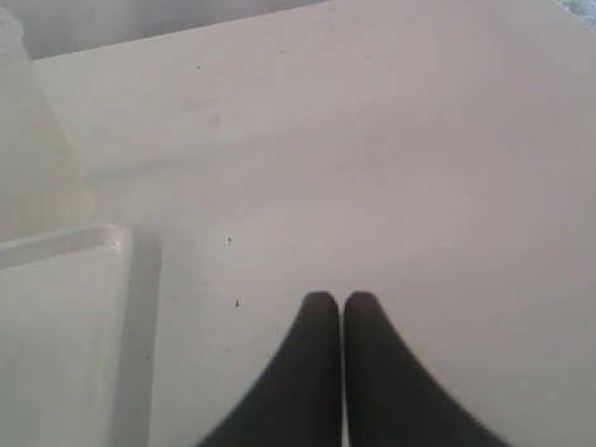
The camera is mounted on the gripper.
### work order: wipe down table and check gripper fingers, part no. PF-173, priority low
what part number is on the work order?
the part number on the work order is PF-173.

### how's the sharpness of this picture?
it's a bit soft and hazy, without much fine detail.

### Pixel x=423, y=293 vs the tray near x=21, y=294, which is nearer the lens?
pixel x=423, y=293

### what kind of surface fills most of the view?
a plain, pale, smooth tabletop

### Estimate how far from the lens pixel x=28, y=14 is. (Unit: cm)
75.4

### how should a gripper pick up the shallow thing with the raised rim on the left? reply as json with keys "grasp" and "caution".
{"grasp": "pinch the raised rim from above", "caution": "keep it level and lift slowly so it doesn't tip"}

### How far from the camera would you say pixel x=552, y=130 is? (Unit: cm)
46.6

